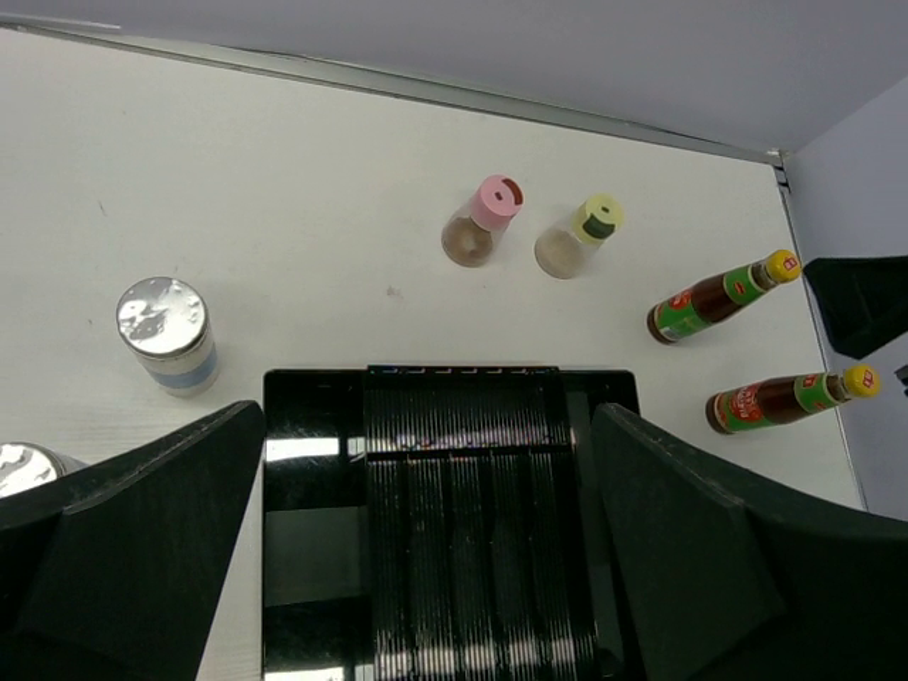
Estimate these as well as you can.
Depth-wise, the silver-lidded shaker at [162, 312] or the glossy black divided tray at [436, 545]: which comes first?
silver-lidded shaker
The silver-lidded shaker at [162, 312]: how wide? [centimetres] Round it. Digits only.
6
